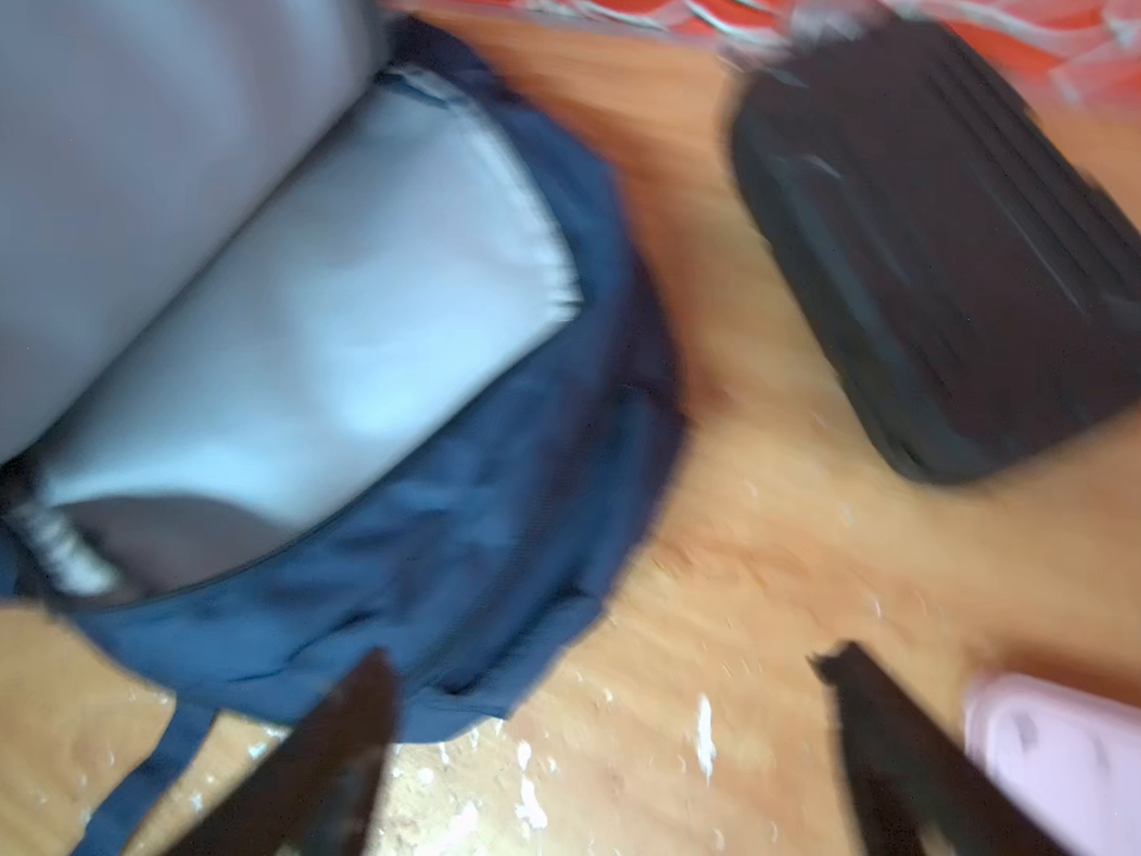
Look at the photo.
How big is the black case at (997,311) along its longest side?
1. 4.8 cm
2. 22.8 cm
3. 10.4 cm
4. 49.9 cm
2
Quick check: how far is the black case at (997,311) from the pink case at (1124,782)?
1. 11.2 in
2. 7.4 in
2
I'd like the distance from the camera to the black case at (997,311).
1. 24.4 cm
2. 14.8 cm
1
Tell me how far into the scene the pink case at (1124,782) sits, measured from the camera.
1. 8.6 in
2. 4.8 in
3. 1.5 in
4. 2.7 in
1
